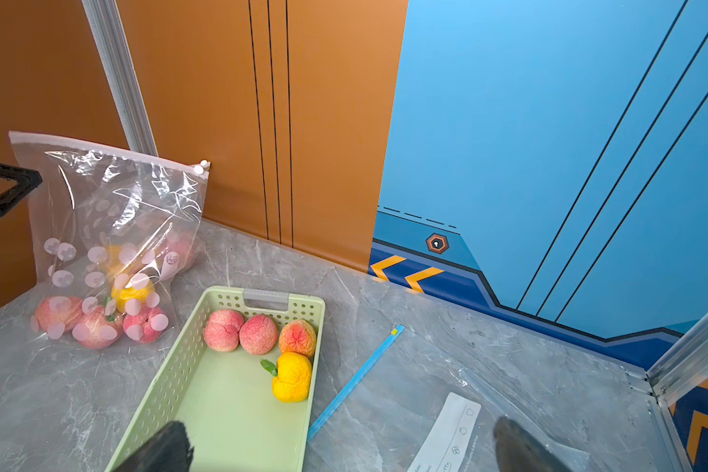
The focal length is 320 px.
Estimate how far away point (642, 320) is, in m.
0.577
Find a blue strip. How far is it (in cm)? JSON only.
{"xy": [399, 328], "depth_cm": 62.4}
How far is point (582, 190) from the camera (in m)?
0.509
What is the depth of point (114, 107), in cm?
73.6
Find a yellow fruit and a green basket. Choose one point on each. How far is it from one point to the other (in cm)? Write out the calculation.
Yellow fruit: pixel (291, 382), depth ≈ 46.9 cm
Green basket: pixel (209, 390), depth ≈ 50.4 cm
Gap in the image plane ≈ 13.7 cm
Depth gap = 50.4 − 46.9 = 3.5 cm
Straight-line distance = √(gap in the image plane² + depth gap²) = √(13.7² + 3.5²) = 14.1 cm
